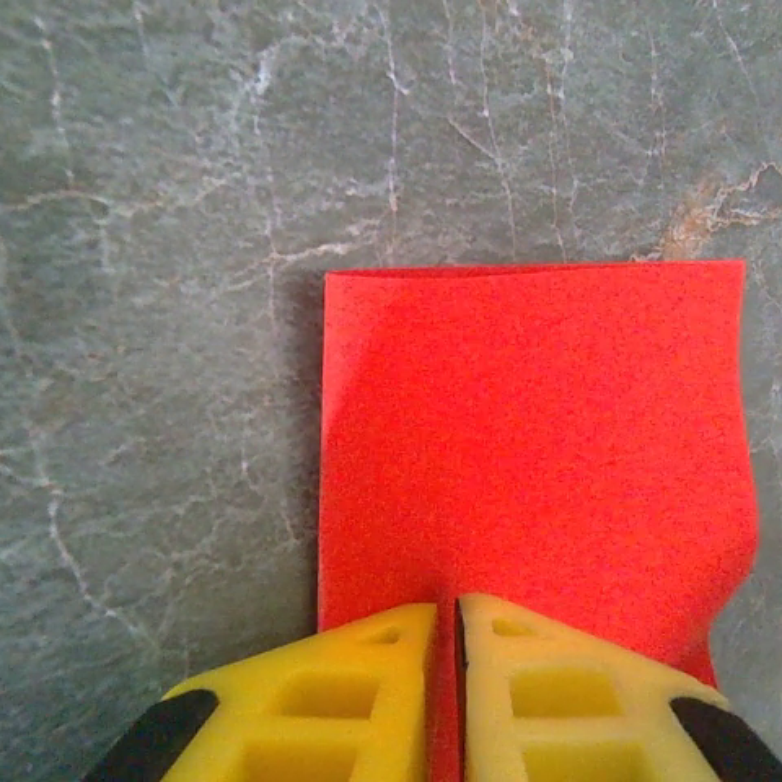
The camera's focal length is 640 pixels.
The end effector points straight at the sheet at <535, 426> after shifting 1 cm to the right and 3 cm up.
